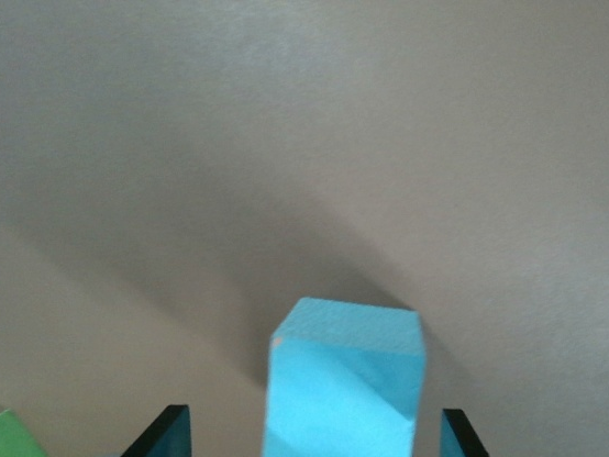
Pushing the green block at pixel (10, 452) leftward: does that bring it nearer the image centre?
No
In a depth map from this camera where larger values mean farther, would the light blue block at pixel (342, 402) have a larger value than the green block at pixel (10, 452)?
No
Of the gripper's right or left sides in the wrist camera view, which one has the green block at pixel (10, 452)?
Left
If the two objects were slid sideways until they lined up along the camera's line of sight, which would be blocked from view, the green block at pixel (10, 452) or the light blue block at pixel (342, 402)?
The green block
